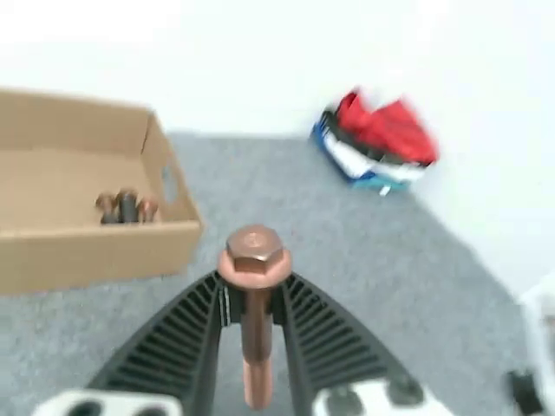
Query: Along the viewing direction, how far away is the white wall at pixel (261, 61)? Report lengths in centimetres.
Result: 59.0 centimetres
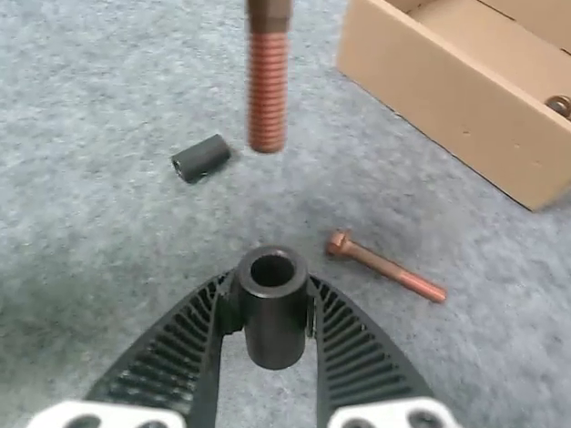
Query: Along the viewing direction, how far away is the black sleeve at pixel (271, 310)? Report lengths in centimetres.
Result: 11.5 centimetres
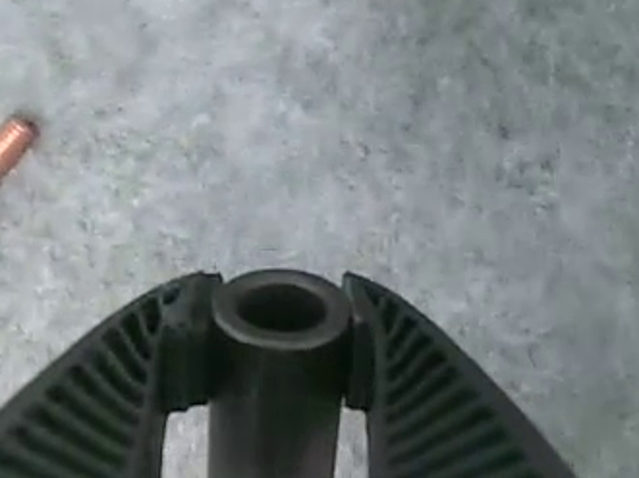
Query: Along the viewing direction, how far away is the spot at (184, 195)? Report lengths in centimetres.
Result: 22.9 centimetres
